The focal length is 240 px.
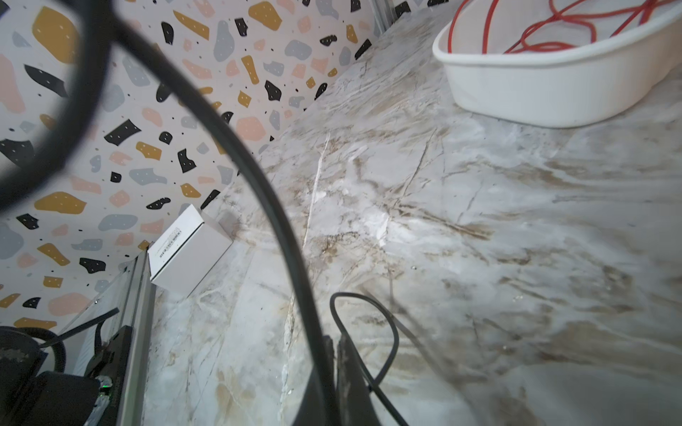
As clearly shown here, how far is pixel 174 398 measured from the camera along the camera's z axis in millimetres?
231

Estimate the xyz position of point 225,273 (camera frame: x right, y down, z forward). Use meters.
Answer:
(-0.141, 0.076, 0.309)

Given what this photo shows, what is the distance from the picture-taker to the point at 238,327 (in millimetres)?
243

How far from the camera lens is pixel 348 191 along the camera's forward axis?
0.908ft

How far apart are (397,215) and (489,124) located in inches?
4.76

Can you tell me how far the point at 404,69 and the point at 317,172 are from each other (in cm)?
21.6

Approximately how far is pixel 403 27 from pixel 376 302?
20.84 inches

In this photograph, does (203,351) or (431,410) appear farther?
(203,351)

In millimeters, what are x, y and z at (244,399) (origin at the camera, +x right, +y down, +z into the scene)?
(-73, 142, 192)

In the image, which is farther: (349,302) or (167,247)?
(167,247)

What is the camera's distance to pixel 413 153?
0.258m

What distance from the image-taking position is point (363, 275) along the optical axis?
202 mm

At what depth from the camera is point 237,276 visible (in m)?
0.292

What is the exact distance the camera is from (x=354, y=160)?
306mm

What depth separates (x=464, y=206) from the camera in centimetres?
19.1

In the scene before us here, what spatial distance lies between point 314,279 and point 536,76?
22.3 cm

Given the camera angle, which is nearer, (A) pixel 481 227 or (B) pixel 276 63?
(A) pixel 481 227
